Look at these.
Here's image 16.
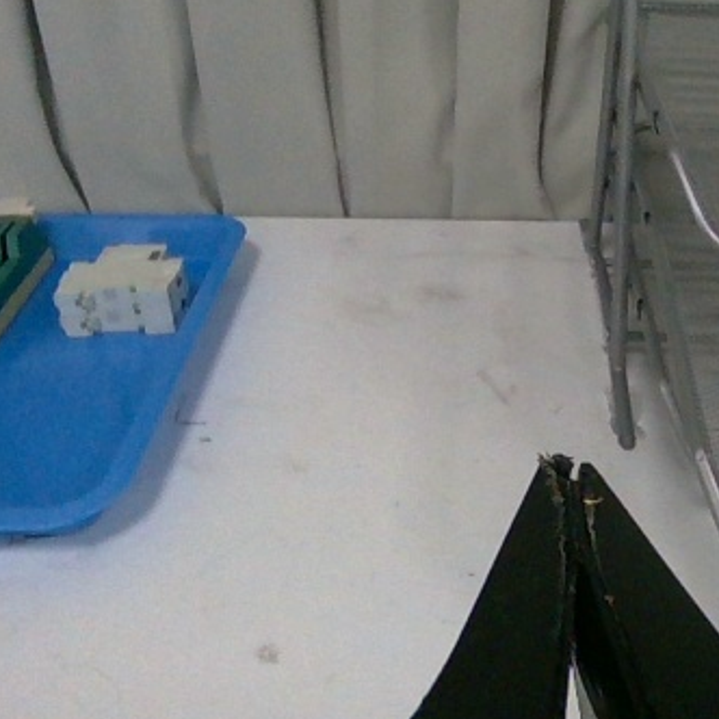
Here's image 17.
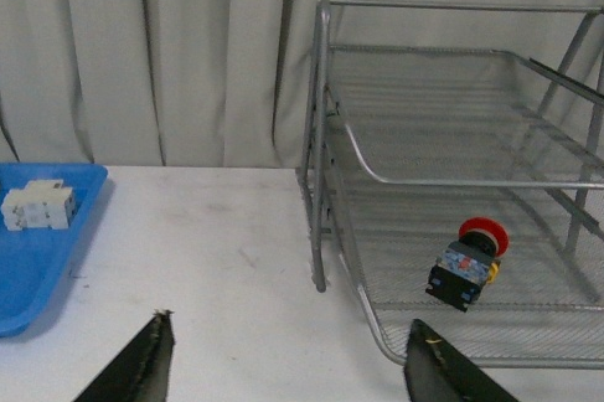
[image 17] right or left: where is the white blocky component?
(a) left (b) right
a
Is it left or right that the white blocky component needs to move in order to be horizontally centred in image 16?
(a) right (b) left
a
